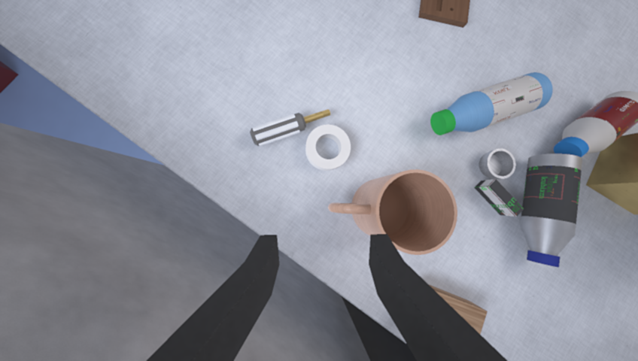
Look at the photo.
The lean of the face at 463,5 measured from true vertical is 90°.
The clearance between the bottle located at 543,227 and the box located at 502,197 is 0.3 inches.
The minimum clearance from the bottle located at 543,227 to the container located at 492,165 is 0.8 inches.
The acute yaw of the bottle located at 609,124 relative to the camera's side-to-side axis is 35°.
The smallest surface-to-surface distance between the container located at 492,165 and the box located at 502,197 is 0.3 inches.
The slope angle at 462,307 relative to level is 1°.
